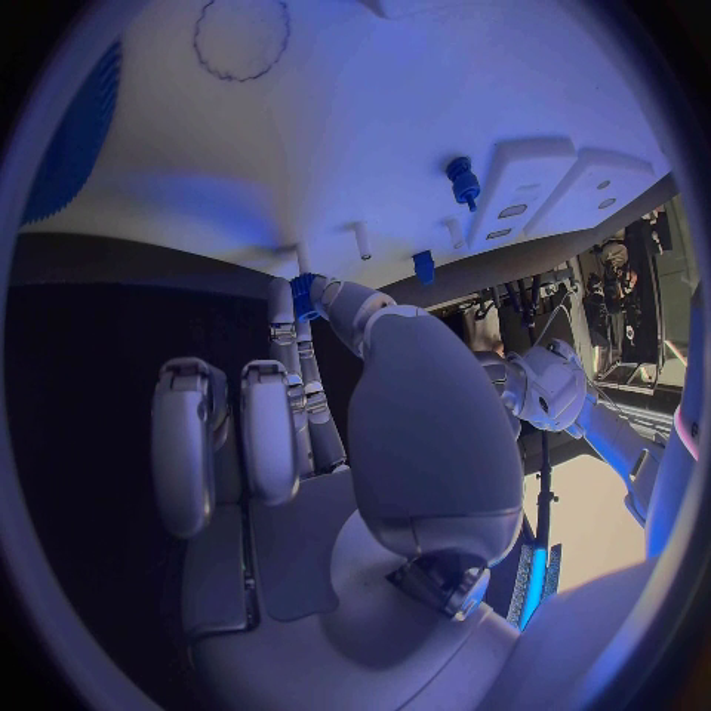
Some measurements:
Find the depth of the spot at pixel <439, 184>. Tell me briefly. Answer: Maybe 3.7 in.
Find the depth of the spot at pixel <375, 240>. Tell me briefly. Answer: Maybe 5.9 in.
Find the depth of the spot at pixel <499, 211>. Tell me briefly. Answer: Maybe 4.3 in.
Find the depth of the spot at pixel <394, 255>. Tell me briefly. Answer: Maybe 7.2 in.
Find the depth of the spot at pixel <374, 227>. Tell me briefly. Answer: Maybe 5.1 in.
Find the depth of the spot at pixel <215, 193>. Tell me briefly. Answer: Maybe 2.6 in.
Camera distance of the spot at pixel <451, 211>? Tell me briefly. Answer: Somewhere near 4.8 in.
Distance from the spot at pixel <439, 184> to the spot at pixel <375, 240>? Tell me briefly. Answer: I get 2.5 in.
